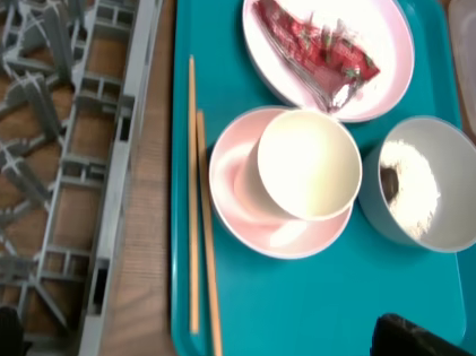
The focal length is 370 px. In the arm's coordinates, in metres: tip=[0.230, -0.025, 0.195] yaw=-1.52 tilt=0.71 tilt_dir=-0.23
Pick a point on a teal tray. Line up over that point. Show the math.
Teal tray: pixel (302, 305)
Spot straight below the gripper: (137, 295)
Offset right in the image ≈ 0.141 m
Offset up in the image ≈ -0.009 m
Image right, in the arm's axes = (cos(yaw), sin(yaw)) = (cos(-1.52), sin(-1.52)) = (0.051, -0.999)
Image up, in the arm's axes = (-sin(yaw), cos(yaw)) = (0.999, 0.051)
Move = offset right × image right + offset up × image up = 0.141 × (0.051, -0.999) + (-0.009) × (0.999, 0.051) = (-0.002, -0.141) m
New position = tip + move = (0.230, -0.025) + (-0.002, -0.141) = (0.228, -0.166) m
Length of the move = √((-0.002)² + (-0.141)²) = 0.141 m
Already lined up (within 0.02 m)? 0.141 ≥ 0.02, so no
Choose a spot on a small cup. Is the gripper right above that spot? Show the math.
Small cup: pixel (300, 173)
Spot straight below the gripper: (137, 295)
Offset right in the image ≈ 0.098 m
Offset up in the image ≈ 0.082 m
Image right, in the arm's axes = (cos(yaw), sin(yaw)) = (cos(-1.52), sin(-1.52)) = (0.051, -0.999)
Image up, in the arm's axes = (-sin(yaw), cos(yaw)) = (0.999, 0.051)
Move = offset right × image right + offset up × image up = 0.098 × (0.051, -0.999) + 0.082 × (0.999, 0.051) = (0.087, -0.094) m
New position = tip + move = (0.230, -0.025) + (0.087, -0.094) = (0.317, -0.119) m
Length of the move = √(0.087² + (-0.094)²) = 0.128 m
Lined up (within 0.02 m)? 0.128 ≥ 0.02, so no
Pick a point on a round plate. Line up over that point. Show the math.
Round plate: pixel (294, 240)
Spot straight below the gripper: (137, 295)
Offset right in the image ≈ 0.120 m
Offset up in the image ≈ 0.044 m
Image right, in the arm's axes = (cos(yaw), sin(yaw)) = (cos(-1.52), sin(-1.52)) = (0.051, -0.999)
Image up, in the arm's axes = (-sin(yaw), cos(yaw)) = (0.999, 0.051)
Move = offset right × image right + offset up × image up = 0.120 × (0.051, -0.999) + 0.044 × (0.999, 0.051) = (0.050, -0.118) m
New position = tip + move = (0.230, -0.025) + (0.050, -0.118) = (0.280, -0.143) m
Length of the move = √(0.050² + (-0.118)²) = 0.128 m
Already lined up (within 0.02 m)? 0.128 ≥ 0.02, so no
